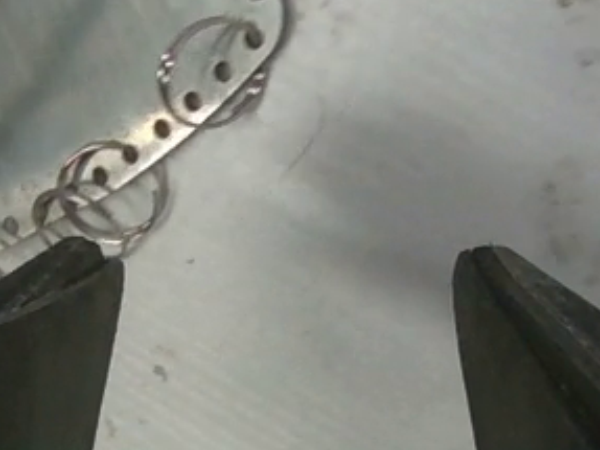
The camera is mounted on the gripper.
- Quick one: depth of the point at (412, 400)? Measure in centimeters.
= 19.3
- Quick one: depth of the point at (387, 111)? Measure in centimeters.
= 17.6
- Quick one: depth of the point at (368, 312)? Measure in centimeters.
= 19.1
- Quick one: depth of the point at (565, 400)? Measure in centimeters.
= 9.5
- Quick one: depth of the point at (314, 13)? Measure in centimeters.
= 17.5
